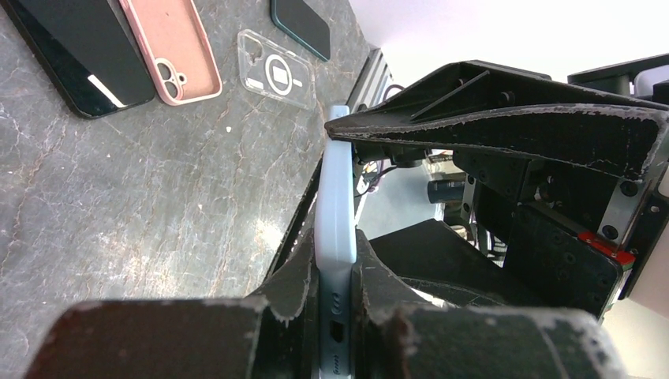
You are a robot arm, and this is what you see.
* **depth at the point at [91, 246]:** 10.4 in
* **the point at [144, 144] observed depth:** 12.1 in
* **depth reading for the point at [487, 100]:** 6.2 in
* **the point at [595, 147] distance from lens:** 4.4 in
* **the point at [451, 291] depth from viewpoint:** 6.8 in
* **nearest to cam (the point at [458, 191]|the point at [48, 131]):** the point at [48, 131]
